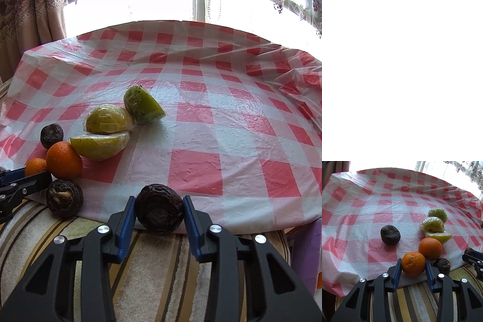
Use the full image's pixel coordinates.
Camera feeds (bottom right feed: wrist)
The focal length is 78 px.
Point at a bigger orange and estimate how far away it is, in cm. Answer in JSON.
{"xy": [430, 249], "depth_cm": 12.3}
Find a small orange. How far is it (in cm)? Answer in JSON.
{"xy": [413, 264], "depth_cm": 9.9}
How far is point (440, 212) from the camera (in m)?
0.192
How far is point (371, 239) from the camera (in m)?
0.151
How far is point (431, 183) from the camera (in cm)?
49.1
